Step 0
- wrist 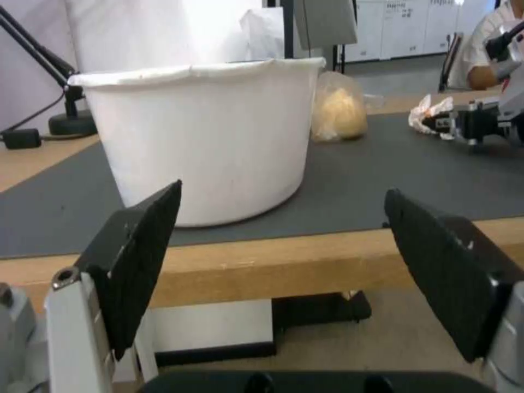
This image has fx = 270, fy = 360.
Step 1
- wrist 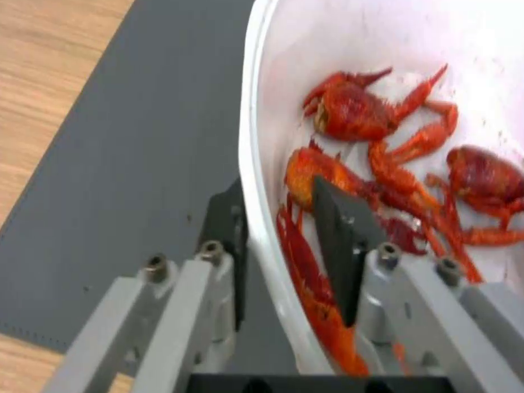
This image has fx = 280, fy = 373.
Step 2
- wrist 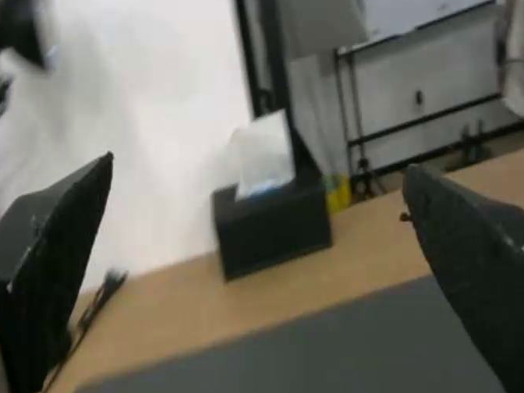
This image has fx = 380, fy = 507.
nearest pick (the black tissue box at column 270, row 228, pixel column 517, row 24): The black tissue box at column 270, row 228.
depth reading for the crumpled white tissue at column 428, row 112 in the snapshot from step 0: 15.8 inches.
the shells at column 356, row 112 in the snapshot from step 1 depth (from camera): 7.1 inches.
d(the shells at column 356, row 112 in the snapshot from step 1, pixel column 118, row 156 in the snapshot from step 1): 6.7 inches.
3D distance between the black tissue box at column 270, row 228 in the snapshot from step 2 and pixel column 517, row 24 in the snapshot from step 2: 79.2 inches.
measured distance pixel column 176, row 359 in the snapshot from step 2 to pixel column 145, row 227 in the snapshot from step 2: 11.1 inches.
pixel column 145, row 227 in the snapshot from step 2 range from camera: 29.9 inches.
